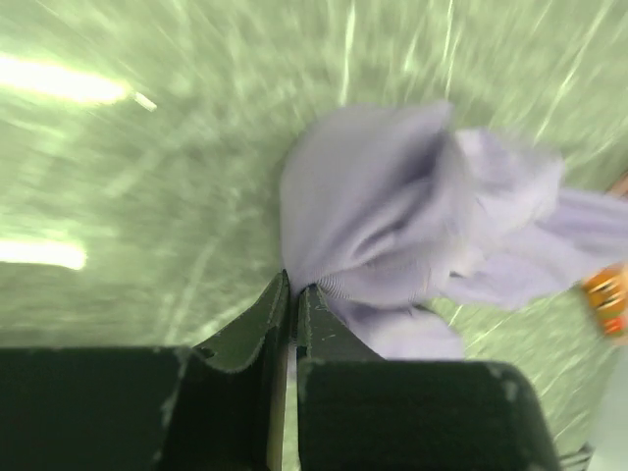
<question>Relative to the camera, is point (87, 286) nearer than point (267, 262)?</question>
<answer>yes</answer>
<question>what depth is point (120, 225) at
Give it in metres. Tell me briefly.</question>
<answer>Estimated at 0.266m.</answer>
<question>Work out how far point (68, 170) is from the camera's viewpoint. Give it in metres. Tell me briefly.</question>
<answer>About 0.244m.</answer>
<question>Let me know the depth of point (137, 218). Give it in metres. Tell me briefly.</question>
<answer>Estimated at 0.270m.</answer>
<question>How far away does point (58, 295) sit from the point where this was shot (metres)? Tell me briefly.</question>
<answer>The camera is 0.262m from point (58, 295).</answer>
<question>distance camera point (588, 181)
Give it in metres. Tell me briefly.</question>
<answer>The camera is 0.480m from point (588, 181).</answer>
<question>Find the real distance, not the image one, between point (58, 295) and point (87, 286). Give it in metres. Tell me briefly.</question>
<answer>I'd say 0.019m.</answer>
